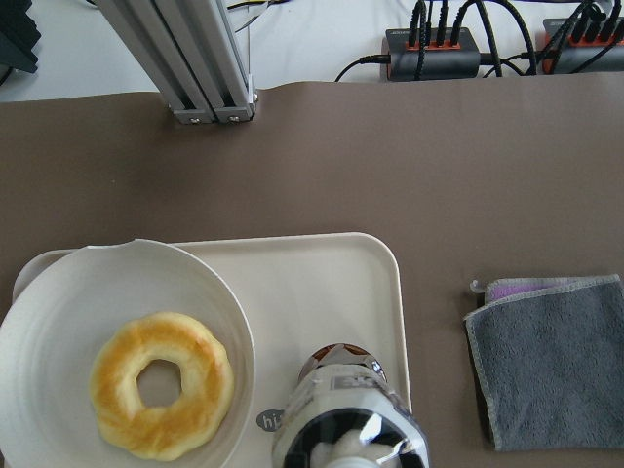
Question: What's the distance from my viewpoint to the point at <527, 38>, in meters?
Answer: The camera is 0.429 meters from the point at <527, 38>.

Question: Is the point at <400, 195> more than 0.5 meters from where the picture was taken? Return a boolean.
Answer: false

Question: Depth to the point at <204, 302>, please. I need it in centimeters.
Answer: It's about 35.4 centimeters away.

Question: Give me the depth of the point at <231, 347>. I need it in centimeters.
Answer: Depth: 34.4 centimeters.

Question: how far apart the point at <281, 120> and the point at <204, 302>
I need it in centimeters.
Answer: Roughly 16.6 centimeters in a straight line.

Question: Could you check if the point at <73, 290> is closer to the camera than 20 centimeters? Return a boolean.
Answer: false

